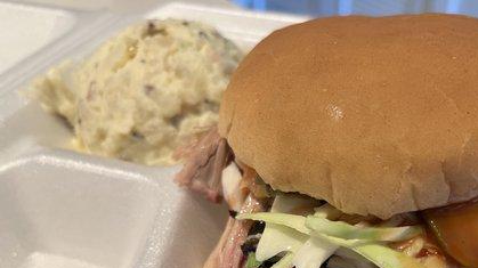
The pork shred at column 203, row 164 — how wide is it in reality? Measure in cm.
It's about 1.8 cm across.
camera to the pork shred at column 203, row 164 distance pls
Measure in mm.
Roughly 312 mm.
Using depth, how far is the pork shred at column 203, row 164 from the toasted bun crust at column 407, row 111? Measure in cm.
About 9.0 cm, straight-line.
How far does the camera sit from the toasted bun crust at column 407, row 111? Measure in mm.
Its depth is about 249 mm.
